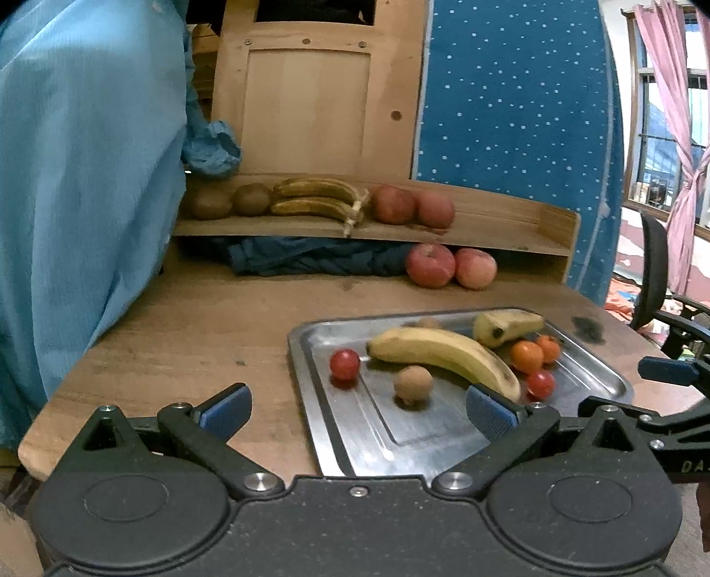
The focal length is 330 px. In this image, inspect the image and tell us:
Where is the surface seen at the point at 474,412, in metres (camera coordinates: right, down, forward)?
(0.049, 0.044, 0.129)

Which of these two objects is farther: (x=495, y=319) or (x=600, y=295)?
(x=600, y=295)

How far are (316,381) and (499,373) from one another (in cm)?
14.2

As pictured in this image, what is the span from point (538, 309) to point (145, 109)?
0.571 metres

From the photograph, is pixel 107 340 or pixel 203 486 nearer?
pixel 203 486

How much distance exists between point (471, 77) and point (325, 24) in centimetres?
27.0

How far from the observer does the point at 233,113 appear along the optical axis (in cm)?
45.8

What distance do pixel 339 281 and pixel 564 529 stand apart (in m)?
0.430

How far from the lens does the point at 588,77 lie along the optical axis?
43.0cm

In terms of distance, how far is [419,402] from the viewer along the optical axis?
0.244 meters

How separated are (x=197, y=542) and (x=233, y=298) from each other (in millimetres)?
360

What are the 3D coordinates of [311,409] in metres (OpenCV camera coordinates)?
(-0.030, 0.067, 0.208)

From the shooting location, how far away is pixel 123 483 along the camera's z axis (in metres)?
0.046

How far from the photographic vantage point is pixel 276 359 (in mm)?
276

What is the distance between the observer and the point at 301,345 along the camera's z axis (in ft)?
0.908

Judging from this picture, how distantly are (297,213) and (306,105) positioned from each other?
0.624 feet

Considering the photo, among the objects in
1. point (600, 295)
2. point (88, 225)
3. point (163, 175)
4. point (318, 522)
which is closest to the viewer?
point (318, 522)

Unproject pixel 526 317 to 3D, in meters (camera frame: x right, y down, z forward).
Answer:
(0.181, 0.012, 0.327)

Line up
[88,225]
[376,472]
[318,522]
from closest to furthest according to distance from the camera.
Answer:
[318,522]
[376,472]
[88,225]

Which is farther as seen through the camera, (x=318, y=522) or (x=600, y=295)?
(x=600, y=295)

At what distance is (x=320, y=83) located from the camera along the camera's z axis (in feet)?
1.511

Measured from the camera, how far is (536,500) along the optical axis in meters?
0.046

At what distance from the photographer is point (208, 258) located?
0.487 m
